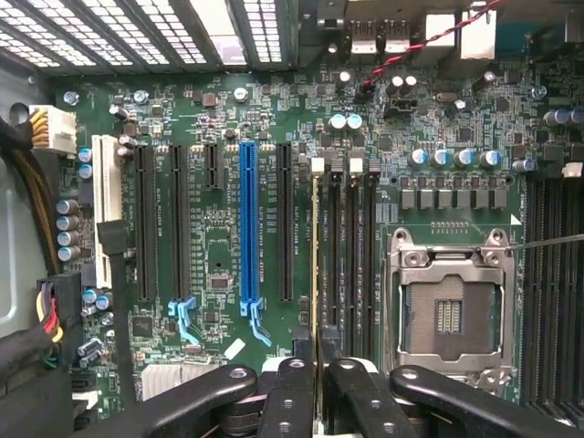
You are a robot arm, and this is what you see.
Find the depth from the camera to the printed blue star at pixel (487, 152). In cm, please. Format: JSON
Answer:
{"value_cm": null}
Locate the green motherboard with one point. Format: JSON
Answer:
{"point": [220, 265]}
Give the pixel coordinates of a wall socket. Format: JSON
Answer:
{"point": null}
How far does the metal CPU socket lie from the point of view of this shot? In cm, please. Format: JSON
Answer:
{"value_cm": 20.7}
